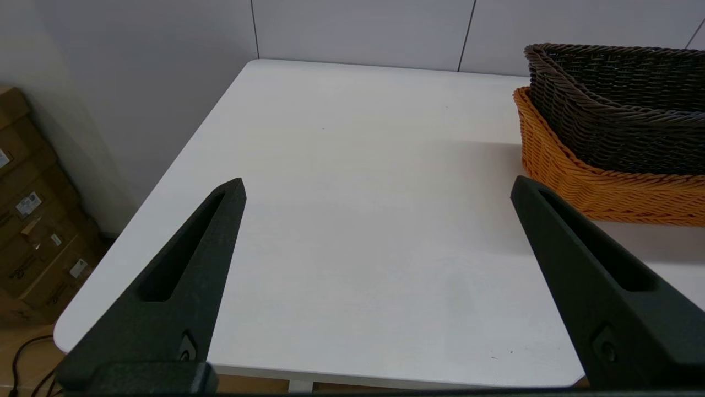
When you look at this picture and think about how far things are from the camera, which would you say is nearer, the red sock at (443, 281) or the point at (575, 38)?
not in frame
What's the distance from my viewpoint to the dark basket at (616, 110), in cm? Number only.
31.7
